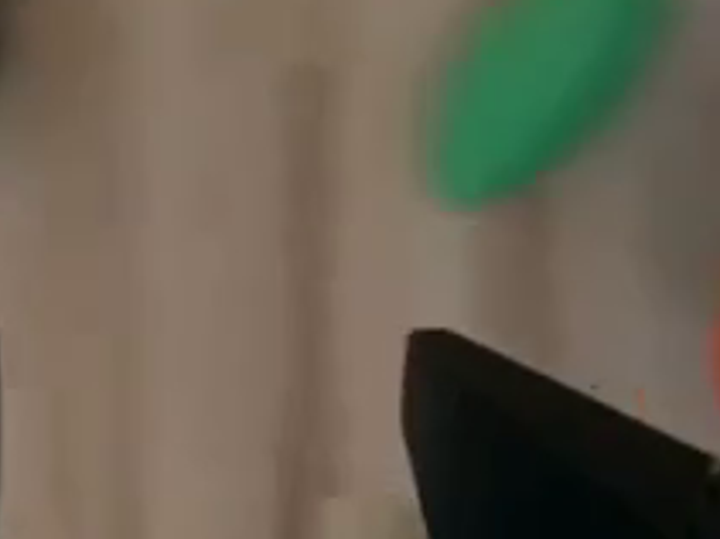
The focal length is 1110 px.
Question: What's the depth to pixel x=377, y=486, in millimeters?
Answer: 410 mm

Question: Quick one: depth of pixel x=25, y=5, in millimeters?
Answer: 384 mm

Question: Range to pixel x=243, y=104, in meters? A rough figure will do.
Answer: 0.38 m

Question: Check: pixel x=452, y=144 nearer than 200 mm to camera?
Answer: no

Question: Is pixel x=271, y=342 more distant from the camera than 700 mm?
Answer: no

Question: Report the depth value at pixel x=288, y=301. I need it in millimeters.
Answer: 399 mm

